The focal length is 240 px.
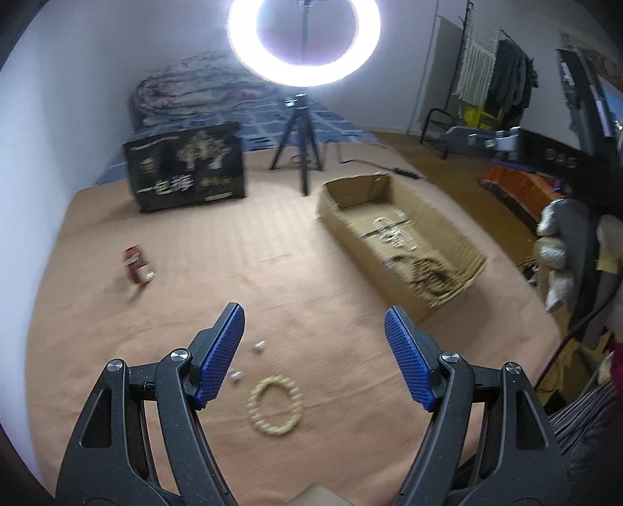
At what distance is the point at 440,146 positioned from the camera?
1.89 meters

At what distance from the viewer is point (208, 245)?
0.36 meters

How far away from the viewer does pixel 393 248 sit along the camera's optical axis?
38.3 cm

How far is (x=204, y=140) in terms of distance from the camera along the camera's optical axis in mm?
363

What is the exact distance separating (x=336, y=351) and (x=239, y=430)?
14.4 centimetres

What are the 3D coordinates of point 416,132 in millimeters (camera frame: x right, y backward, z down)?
(1063, -2082, -1145)

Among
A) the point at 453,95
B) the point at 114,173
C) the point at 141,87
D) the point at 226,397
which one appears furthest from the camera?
the point at 453,95

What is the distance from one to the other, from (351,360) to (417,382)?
0.20m

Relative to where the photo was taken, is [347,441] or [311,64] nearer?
[347,441]

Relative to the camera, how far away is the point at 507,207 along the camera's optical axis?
4.267 ft

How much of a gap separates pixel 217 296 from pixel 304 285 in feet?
0.39

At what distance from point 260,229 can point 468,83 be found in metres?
2.15

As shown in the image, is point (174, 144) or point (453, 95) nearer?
point (174, 144)

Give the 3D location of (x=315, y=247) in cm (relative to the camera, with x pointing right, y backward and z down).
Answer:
(0.6, -37.3, 0.3)

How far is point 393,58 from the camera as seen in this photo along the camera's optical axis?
145.2 centimetres

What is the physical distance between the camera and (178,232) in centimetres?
36.8

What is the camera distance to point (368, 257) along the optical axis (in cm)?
30.7

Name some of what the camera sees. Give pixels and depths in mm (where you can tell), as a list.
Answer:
- cardboard box (335, 212): 345 mm
- cream bead bracelet (275, 405)
- black printed bag (187, 167): 382 mm
- red-brown watch (136, 266): 260 mm
- black tripod (300, 136): 440 mm
